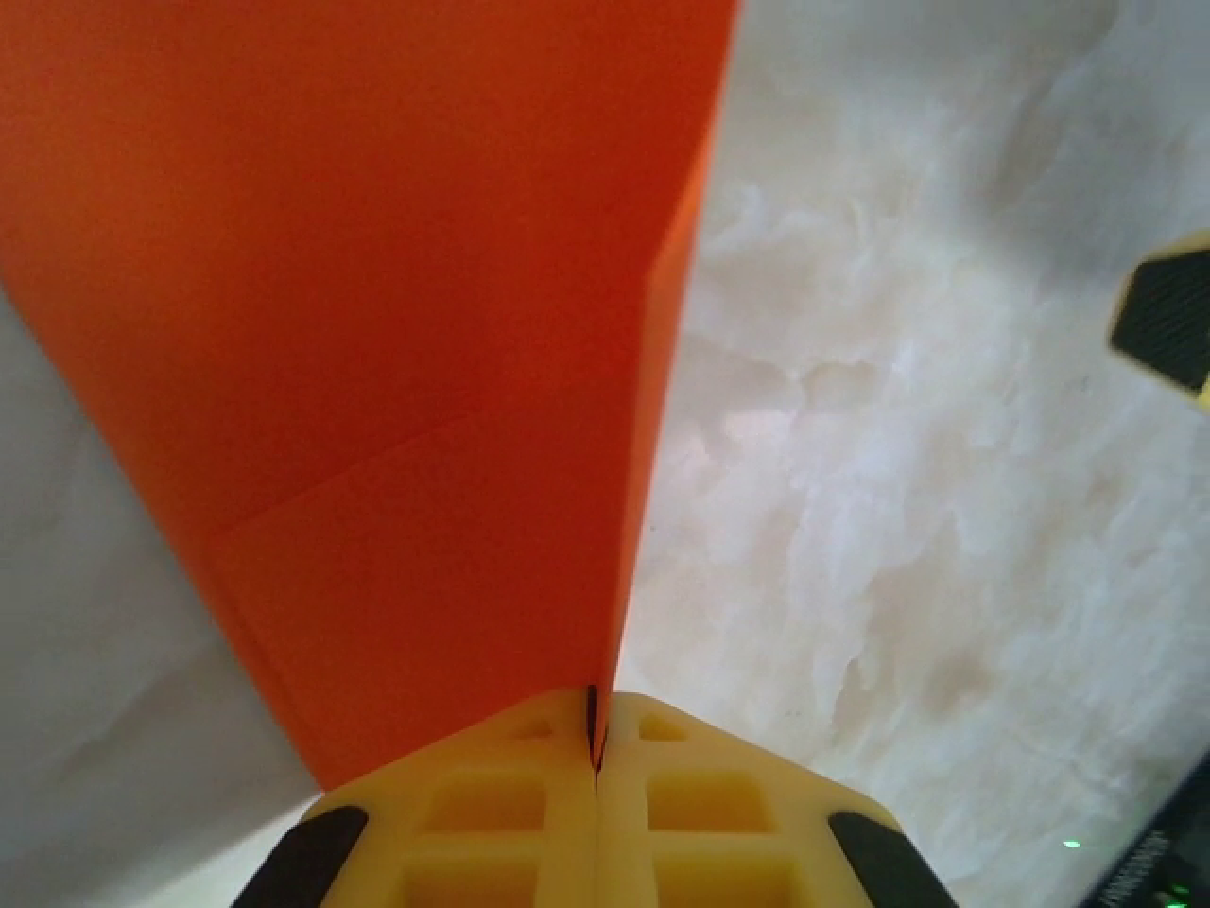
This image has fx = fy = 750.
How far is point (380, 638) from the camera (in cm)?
9.1
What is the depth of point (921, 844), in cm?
18.8
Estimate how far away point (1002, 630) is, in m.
0.184
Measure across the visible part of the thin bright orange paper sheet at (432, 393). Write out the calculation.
Physical span ≈ 7.0 cm
Edge pixels: (76, 393), (662, 393)
Span in pixels = 662 − 76 = 586 px
